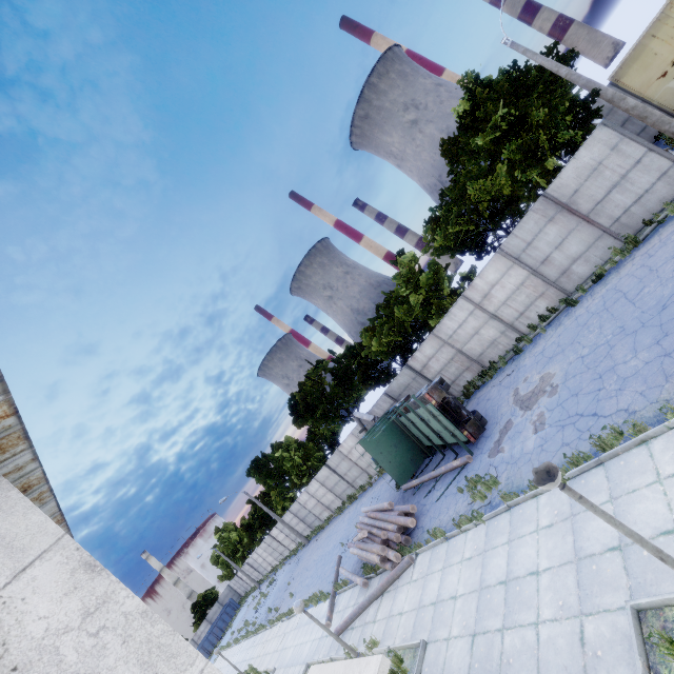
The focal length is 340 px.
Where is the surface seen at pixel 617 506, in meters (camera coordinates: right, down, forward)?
(5.54, 3.34, 6.66)

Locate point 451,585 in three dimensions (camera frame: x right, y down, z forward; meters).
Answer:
(3.32, 7.21, 9.80)

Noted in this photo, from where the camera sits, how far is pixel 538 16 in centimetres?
7325

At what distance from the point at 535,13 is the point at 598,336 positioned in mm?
100117

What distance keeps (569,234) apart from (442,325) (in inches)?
273

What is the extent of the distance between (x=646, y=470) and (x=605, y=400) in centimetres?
264

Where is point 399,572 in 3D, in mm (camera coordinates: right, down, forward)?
(2362, 8872, 12703)

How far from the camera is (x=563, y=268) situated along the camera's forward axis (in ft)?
48.4

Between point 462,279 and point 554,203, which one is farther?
point 462,279

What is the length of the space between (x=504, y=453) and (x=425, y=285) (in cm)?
1051

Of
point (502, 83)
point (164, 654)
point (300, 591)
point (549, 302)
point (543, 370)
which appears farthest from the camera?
point (300, 591)

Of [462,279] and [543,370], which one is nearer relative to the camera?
[543,370]

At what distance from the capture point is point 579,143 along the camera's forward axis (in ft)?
46.6

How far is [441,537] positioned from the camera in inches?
459

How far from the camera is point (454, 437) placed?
551 inches

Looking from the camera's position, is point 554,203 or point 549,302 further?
point 549,302

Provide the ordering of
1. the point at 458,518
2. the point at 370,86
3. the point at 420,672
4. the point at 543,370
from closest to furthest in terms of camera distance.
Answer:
the point at 420,672 < the point at 458,518 < the point at 543,370 < the point at 370,86

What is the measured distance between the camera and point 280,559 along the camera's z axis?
45.7m

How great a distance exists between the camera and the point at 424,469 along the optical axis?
17.9 meters

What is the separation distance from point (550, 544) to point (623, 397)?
3989 millimetres

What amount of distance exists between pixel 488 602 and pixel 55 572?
9326 millimetres

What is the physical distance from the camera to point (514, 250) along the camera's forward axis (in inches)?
607

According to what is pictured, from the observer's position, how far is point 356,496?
28.3 m
